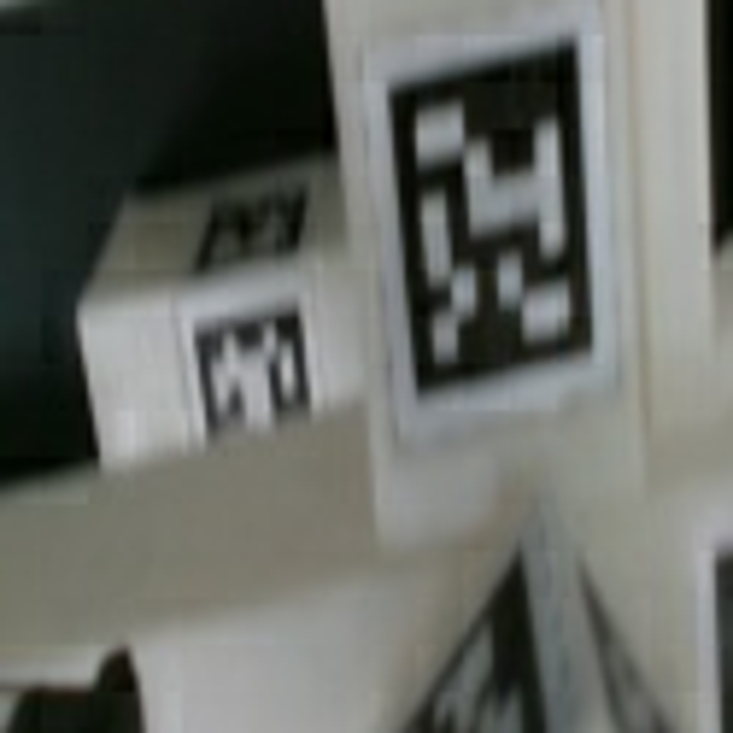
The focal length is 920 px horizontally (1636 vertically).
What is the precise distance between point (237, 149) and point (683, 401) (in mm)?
119

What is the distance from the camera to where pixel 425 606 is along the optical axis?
0.349 ft

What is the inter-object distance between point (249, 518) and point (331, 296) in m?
0.061

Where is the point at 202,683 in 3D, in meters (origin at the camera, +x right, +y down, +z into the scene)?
(-0.018, 0.020, 0.110)

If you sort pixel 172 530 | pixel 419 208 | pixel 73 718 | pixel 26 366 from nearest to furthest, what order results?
pixel 73 718
pixel 419 208
pixel 172 530
pixel 26 366

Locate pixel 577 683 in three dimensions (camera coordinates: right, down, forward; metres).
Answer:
(0.018, 0.015, 0.079)

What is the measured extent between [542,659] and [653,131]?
0.039 meters

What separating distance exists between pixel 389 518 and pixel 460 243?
0.066 ft

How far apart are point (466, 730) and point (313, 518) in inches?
1.26

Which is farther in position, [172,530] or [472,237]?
[172,530]

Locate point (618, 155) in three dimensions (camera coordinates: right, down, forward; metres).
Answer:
(0.027, -0.013, 0.096)

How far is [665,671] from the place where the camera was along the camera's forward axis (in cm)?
10.8

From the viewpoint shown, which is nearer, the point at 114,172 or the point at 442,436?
the point at 442,436

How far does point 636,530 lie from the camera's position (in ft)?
0.345

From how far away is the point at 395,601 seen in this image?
4.20 inches

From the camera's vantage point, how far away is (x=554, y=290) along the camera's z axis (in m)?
0.100

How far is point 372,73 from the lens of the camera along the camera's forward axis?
0.096 m

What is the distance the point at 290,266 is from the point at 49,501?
0.184ft

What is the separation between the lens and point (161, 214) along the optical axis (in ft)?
0.660

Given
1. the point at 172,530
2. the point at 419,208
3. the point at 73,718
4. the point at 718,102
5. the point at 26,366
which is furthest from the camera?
the point at 26,366

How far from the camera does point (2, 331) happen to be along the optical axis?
216 millimetres

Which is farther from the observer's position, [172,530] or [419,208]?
[172,530]

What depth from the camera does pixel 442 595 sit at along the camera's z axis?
0.106 metres
